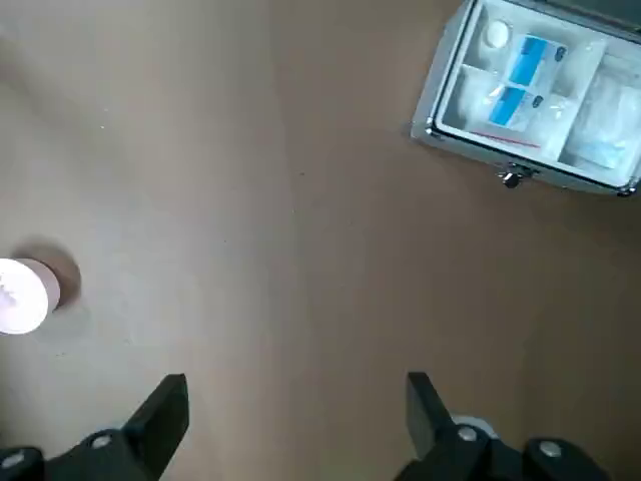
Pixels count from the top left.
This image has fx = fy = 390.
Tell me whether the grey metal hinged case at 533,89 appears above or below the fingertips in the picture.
Above.

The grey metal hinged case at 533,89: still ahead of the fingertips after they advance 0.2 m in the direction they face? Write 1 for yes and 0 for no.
1

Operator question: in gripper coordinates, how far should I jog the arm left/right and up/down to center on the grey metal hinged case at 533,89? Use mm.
238 mm to the right and 189 mm up.

